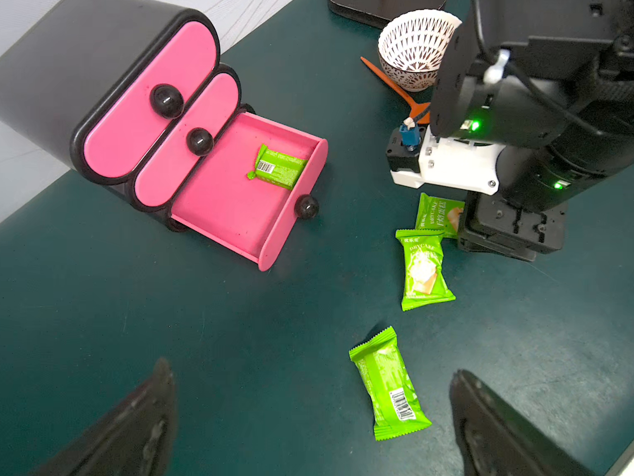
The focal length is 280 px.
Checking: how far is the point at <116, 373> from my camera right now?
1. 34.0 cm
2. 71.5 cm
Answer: 1
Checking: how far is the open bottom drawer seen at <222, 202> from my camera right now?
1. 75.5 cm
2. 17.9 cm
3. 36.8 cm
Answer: 3
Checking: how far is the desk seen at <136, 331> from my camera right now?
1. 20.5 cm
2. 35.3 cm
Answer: 2
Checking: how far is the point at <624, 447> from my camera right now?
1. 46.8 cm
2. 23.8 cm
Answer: 2
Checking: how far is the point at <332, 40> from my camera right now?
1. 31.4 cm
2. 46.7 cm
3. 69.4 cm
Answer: 2
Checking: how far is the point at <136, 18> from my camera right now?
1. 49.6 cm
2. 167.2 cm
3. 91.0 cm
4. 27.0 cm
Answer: 4
